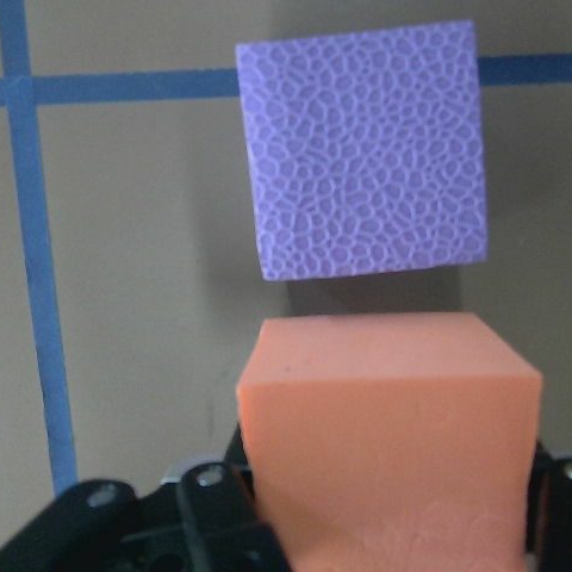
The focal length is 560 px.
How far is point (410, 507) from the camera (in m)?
0.122
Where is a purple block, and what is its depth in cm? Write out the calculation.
Location: (364, 122)
Edges: (354, 33), (380, 270)
Apparent size = sqrt((380 - 354)^2 + (270 - 33)^2) = 238 px
True size ≈ 5.8 cm
Depth = focal length * true size / apparent size = 560 * 5.8 / 238 = 13.6 cm
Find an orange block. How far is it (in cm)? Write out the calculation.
Location: (390, 423)
Edges: (243, 442), (534, 442)
Apparent size = 534 - 243 = 291 px
True size ≈ 6.2 cm
Depth = focal length * true size / apparent size = 560 * 6.2 / 291 = 11.9 cm
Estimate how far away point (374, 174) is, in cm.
13.8
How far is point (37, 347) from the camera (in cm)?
21.0
